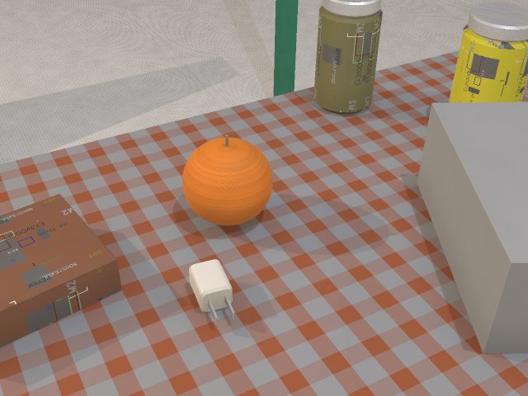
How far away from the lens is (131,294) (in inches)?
20.21

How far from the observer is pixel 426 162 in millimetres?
601

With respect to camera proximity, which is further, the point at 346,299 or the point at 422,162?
the point at 422,162

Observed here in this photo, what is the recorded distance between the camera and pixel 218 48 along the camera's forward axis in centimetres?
249.8

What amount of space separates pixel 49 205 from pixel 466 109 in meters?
0.356

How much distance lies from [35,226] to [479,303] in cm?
33.7

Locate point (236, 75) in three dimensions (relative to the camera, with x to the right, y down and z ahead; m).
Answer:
(-0.095, -0.421, 2.322)

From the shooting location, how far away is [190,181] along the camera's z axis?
54.8cm

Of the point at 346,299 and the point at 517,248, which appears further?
the point at 346,299

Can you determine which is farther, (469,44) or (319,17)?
(319,17)

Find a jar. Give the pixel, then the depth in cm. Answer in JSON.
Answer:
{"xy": [492, 55], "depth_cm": 62.8}

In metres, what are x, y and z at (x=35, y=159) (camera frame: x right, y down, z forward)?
(-0.223, -0.037, 0.659)

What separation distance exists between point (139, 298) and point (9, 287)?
0.305ft

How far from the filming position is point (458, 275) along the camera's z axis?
0.521 meters

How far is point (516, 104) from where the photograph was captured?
582 millimetres

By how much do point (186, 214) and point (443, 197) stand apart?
0.720 ft

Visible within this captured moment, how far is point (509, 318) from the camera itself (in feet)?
1.476

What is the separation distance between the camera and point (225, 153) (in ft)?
1.786
